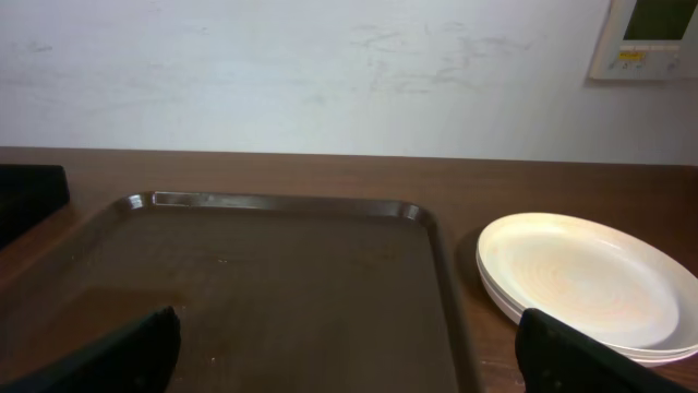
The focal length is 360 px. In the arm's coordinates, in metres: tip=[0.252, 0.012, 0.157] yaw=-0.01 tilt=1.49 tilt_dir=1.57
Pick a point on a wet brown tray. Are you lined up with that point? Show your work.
Wet brown tray: at (307, 282)
Going straight down, the gripper lands: below the picture
Offset right in the picture: about -0.040 m
Offset up in the picture: about 0.197 m
Picture right, in the arm's axes = (cos(yaw), sin(yaw)) = (cos(-0.01), sin(-0.01)) = (1.000, -0.010)
Picture up, in the arm's axes = (-sin(yaw), cos(yaw)) = (0.010, 1.000)
Move = offset right * picture right + offset up * picture up = -0.040 * (1.000, -0.010) + 0.197 * (0.010, 1.000) = (-0.038, 0.197) m
Target = tip + move = (0.252, 0.012) + (-0.038, 0.197) = (0.214, 0.209) m
Distance to move = sqrt((-0.038)^2 + 0.197^2) = 0.201 m
Lined up (within 0.02 m)? 0.201 >= 0.02, so no
